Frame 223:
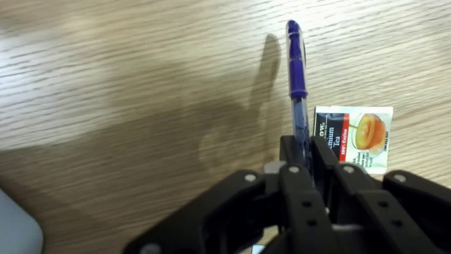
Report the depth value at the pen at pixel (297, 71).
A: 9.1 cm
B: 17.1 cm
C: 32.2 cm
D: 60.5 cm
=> B: 17.1 cm
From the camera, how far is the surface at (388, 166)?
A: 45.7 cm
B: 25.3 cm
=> B: 25.3 cm
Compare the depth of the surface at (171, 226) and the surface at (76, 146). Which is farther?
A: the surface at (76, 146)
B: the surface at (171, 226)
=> A: the surface at (76, 146)
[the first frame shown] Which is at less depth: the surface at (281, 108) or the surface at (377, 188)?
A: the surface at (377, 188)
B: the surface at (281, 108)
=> A: the surface at (377, 188)
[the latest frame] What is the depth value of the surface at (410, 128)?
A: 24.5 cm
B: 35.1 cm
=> A: 24.5 cm
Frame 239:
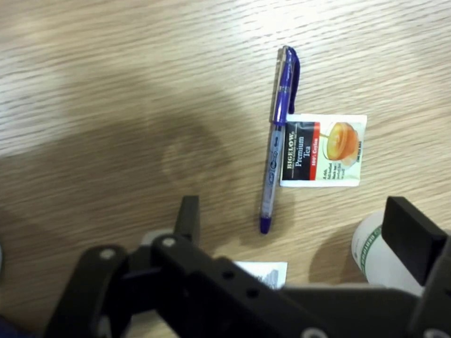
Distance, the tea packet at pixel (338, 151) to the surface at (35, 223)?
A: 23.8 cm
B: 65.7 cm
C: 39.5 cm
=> A: 23.8 cm
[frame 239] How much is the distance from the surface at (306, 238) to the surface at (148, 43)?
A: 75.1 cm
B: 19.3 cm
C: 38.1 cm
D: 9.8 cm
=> B: 19.3 cm
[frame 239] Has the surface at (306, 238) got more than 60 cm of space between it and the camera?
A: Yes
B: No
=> B: No
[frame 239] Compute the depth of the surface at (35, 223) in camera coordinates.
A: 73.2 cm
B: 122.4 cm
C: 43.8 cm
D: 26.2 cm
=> D: 26.2 cm
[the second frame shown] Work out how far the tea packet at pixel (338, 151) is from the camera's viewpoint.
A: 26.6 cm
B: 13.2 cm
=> A: 26.6 cm
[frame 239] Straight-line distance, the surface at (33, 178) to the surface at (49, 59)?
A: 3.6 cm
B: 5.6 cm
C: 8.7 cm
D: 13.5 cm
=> C: 8.7 cm
